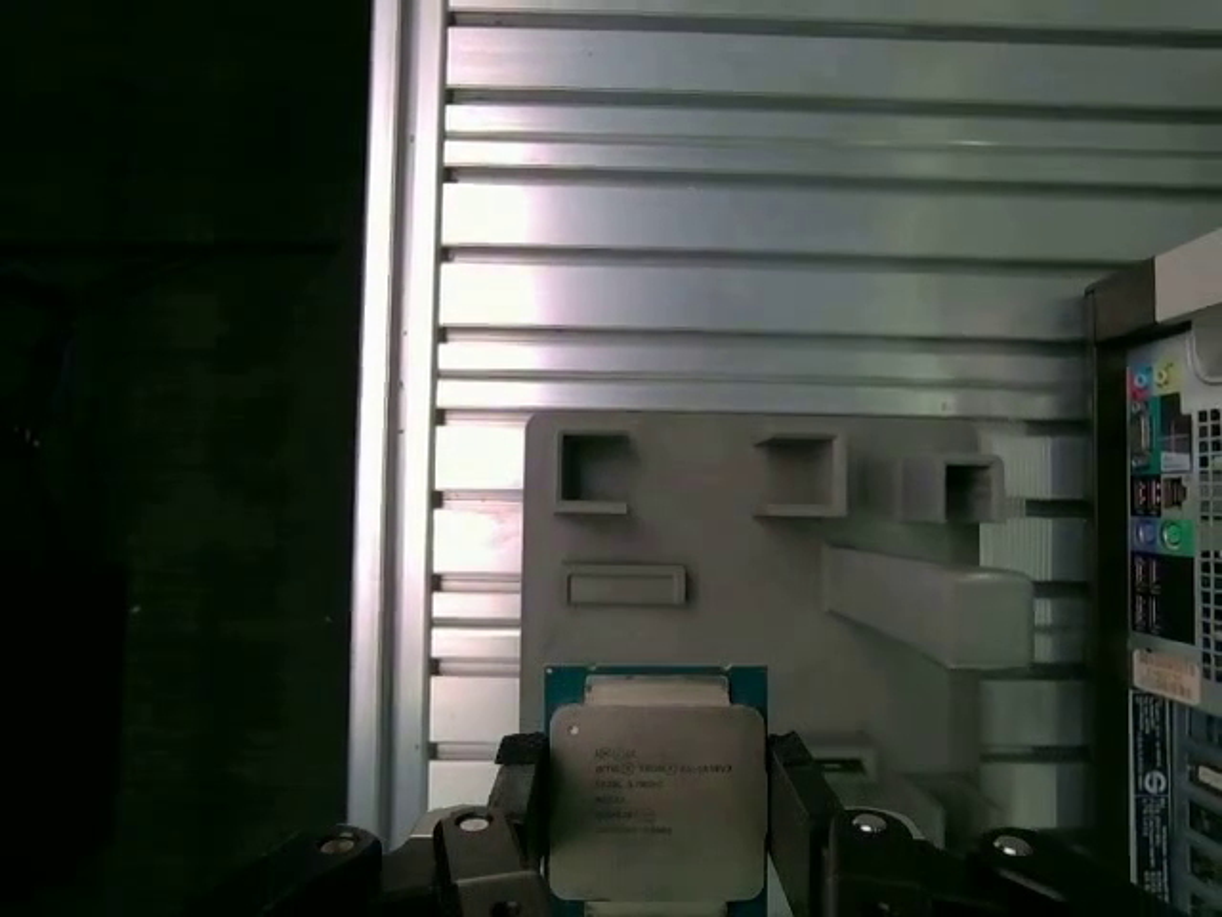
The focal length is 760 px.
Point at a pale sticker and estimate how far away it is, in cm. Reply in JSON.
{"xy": [1169, 677], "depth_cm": 32.4}
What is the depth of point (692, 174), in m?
0.37
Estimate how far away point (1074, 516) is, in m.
0.37
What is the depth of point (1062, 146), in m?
0.38
